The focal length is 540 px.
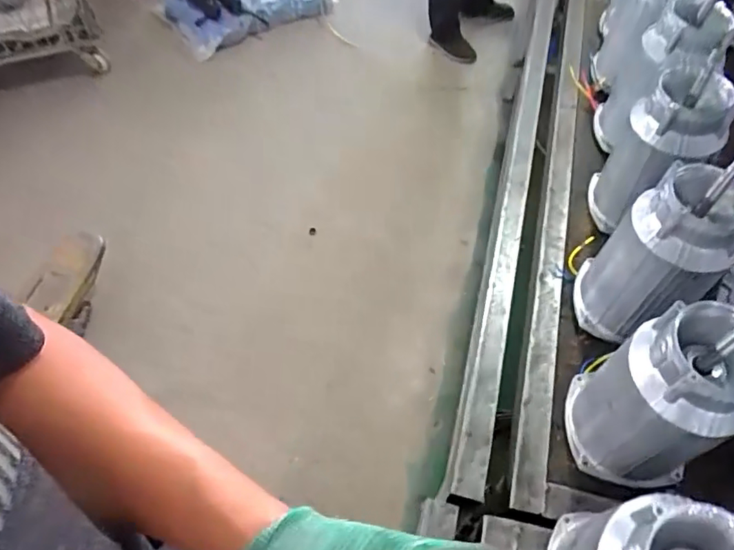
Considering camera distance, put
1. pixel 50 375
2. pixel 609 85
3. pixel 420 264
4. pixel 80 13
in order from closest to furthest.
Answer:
1. pixel 50 375
2. pixel 609 85
3. pixel 420 264
4. pixel 80 13

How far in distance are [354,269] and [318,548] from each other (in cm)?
156.9

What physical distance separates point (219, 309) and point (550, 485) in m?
1.708

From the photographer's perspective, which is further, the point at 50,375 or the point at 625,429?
the point at 625,429

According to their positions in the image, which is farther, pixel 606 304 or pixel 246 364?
pixel 246 364

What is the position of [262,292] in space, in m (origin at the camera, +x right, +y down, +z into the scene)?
(-0.386, 0.067, 2.047)

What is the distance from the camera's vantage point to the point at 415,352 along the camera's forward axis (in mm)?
1685

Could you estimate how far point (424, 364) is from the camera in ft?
5.363

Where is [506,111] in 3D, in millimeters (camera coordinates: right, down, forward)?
(610, -709, 2346)

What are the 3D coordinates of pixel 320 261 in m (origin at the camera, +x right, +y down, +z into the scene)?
(-0.161, -0.047, 1.907)

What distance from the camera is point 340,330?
1896mm

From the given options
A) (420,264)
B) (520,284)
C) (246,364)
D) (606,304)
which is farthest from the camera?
(246,364)

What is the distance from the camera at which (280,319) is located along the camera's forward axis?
6.482ft

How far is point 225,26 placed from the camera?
100.86 inches

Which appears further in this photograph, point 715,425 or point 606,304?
point 606,304

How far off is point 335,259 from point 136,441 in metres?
1.548

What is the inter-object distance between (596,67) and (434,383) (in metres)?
0.925

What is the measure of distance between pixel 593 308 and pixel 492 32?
6.339 ft

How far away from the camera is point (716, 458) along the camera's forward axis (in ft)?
2.011

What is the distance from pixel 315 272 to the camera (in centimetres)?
192.8

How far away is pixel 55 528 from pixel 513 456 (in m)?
0.498

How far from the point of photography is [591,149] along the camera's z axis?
900 millimetres

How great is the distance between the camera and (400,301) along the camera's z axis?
5.829 ft
